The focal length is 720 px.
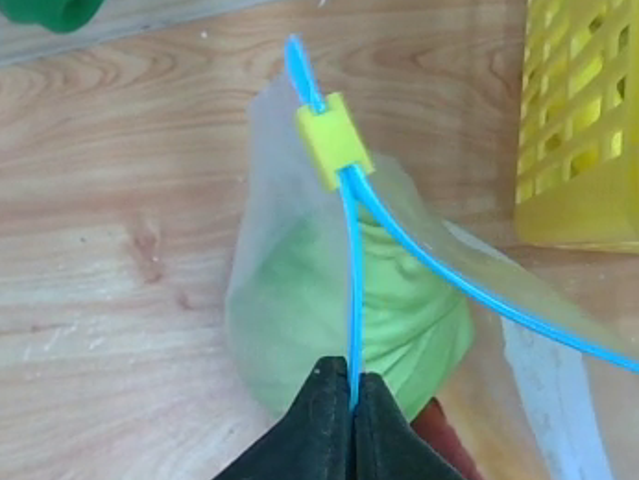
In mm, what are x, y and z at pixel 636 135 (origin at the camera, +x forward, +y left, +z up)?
(149, -66, 22)

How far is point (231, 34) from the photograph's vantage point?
38.9cm

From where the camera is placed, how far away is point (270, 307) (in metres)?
0.255

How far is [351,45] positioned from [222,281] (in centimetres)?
14.1

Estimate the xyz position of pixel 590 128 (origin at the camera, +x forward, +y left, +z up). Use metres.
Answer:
(0.229, -0.086, 0.036)

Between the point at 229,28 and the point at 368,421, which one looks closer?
the point at 368,421

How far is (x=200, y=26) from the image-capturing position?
1.277 ft

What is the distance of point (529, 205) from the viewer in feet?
1.081

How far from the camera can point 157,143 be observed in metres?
0.382

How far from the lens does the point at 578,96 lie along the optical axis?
0.805 ft

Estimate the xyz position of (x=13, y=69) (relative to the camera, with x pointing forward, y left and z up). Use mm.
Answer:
(387, 158, 88)

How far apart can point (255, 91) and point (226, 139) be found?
0.097 ft

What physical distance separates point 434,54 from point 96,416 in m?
0.257

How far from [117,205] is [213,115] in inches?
2.68

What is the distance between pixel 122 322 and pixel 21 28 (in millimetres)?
149

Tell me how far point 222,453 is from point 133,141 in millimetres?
167

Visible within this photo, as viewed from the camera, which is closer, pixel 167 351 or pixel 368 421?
pixel 368 421

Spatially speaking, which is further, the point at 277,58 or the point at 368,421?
the point at 277,58

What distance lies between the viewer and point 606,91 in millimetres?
211

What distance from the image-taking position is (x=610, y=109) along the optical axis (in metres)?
0.208

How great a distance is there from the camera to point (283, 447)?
3.81 inches
